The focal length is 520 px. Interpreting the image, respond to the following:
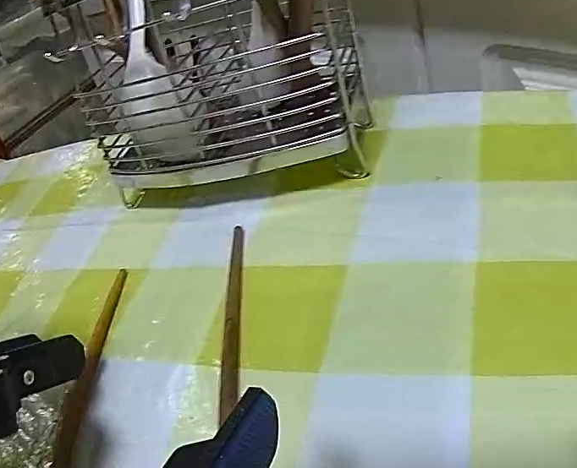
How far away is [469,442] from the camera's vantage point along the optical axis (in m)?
0.151

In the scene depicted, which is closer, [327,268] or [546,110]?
[327,268]

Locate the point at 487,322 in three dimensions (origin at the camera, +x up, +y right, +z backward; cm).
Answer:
(-3.3, 7.4, -18.4)

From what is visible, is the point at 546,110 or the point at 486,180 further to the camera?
the point at 546,110

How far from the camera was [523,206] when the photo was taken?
0.225 metres

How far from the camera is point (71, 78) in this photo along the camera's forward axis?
2386mm

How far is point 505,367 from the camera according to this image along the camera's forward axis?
16.7 cm

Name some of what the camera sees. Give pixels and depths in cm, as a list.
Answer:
- darker chopstick (229, 313): 23.1 cm

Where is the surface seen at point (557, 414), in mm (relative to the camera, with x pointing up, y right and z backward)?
(-60, 85, -146)

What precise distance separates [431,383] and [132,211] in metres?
0.229

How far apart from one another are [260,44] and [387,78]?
29.0 cm

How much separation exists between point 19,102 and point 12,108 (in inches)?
2.59

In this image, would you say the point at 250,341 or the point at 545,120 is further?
the point at 545,120

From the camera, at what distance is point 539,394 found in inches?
6.07

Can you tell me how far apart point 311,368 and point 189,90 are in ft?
0.491

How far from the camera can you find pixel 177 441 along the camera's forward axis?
0.189 m

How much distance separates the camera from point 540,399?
0.502 ft

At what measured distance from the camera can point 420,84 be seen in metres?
0.472
